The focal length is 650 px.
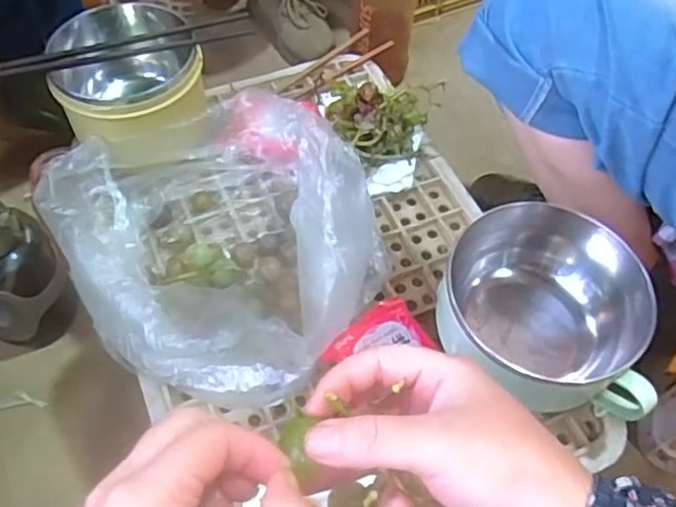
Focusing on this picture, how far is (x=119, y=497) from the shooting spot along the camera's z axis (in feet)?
0.725

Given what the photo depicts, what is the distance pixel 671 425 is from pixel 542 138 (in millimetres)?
400

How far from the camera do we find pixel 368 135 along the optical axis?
639mm

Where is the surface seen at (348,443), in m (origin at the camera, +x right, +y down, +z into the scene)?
(0.004, 0.074, 0.253)

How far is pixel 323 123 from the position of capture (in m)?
0.533

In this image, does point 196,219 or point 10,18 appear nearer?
point 196,219

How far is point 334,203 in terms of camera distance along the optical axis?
489mm

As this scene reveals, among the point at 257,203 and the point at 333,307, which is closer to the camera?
the point at 333,307

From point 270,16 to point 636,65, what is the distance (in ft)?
2.648

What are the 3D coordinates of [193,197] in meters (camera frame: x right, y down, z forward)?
(-0.140, -0.054, 0.632)

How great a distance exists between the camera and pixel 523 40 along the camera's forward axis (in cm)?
57.5

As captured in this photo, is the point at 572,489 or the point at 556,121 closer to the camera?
the point at 572,489

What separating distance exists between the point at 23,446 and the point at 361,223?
0.548 meters

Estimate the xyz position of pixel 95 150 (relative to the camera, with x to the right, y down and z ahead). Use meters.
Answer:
(-0.222, -0.094, 0.599)

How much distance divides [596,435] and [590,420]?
0.013 meters

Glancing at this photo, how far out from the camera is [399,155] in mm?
657

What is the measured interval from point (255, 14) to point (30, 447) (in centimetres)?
86.0

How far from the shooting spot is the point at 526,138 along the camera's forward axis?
0.626m

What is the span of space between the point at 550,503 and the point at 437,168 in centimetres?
47.1

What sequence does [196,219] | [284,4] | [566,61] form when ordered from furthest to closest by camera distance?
[284,4]
[196,219]
[566,61]

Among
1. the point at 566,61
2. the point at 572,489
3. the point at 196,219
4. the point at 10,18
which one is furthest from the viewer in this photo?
the point at 10,18

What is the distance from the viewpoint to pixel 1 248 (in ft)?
2.394

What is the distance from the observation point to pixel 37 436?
801 millimetres
